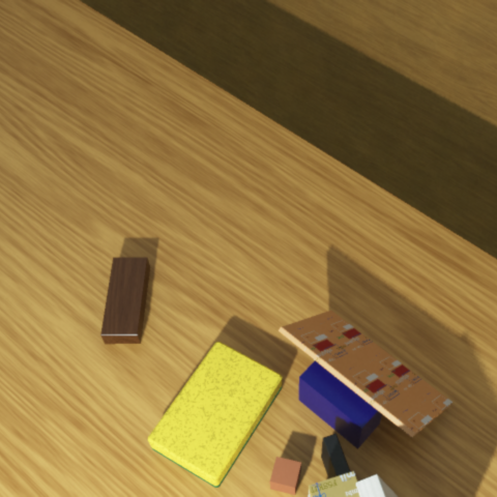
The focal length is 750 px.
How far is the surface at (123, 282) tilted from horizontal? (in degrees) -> about 0°
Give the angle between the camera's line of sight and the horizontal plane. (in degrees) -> about 56°
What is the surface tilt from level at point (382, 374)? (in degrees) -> about 43°
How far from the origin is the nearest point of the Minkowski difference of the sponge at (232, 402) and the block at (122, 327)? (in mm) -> about 72 millimeters
